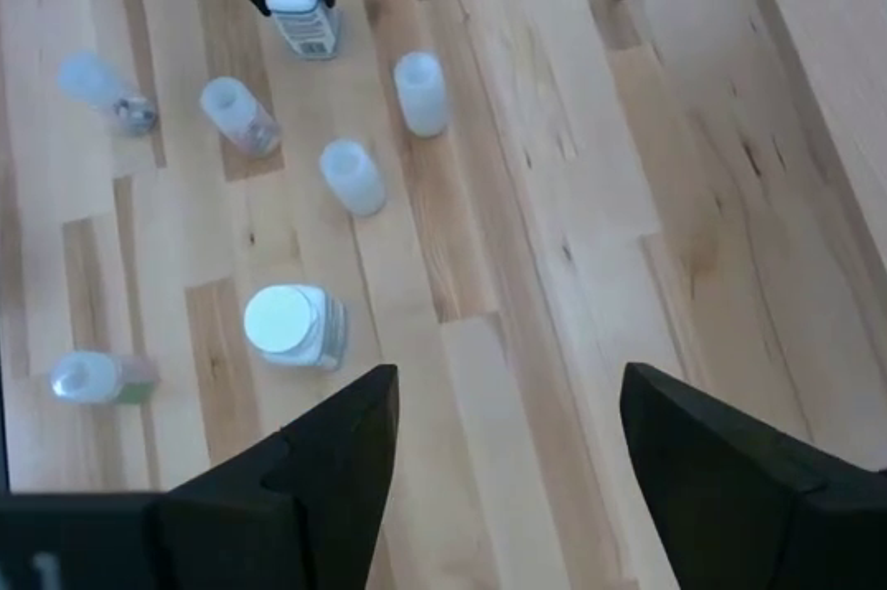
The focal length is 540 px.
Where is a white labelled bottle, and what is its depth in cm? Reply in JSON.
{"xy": [348, 167], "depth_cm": 34.2}
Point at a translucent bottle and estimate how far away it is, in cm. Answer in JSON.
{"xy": [88, 79], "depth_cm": 36.3}
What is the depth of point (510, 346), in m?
0.38
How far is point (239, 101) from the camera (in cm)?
35.6
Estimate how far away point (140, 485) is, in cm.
36.7
